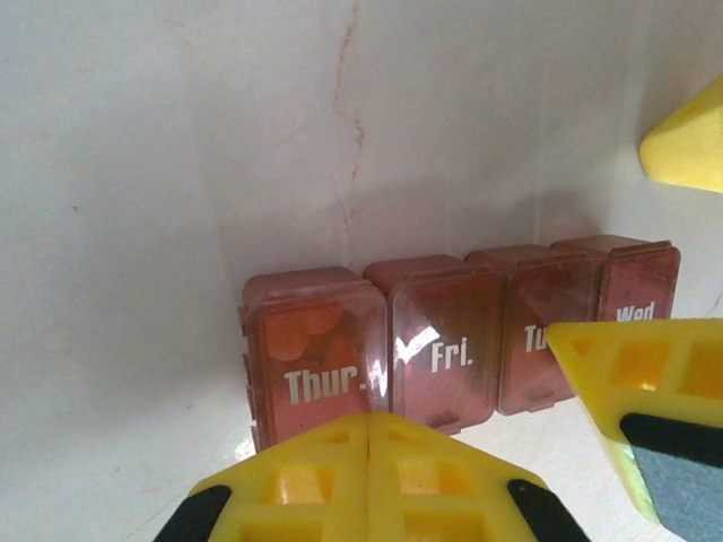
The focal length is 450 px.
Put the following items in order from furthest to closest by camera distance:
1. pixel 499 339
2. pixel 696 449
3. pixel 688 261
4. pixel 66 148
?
pixel 688 261, pixel 499 339, pixel 66 148, pixel 696 449

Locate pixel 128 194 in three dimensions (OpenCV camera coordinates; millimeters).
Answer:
(-47, -15, 89)

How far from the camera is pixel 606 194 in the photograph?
0.134 m

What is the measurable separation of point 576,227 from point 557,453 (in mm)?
81

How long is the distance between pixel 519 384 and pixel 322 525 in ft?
0.237

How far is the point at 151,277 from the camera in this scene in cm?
9.5

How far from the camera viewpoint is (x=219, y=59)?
89 mm

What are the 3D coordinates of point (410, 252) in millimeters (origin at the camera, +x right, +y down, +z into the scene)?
(13, -5, 116)

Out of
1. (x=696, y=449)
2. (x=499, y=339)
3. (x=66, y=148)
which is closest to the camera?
(x=696, y=449)

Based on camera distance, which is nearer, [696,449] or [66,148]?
[696,449]

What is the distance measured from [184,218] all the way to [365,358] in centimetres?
4.9

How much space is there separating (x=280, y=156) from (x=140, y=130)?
0.092 feet

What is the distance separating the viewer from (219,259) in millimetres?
99

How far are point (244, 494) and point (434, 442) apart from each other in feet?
0.104

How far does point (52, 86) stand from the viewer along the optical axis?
81 mm

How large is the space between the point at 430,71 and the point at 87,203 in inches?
3.17

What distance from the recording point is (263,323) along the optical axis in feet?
0.279

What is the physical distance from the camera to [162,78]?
0.086 meters

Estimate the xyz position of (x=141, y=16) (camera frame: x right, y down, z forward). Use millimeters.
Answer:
(-41, -48, 83)

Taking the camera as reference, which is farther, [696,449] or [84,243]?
[84,243]

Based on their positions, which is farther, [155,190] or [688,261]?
[688,261]

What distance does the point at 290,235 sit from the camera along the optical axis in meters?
0.103

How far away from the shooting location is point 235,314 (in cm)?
10.3
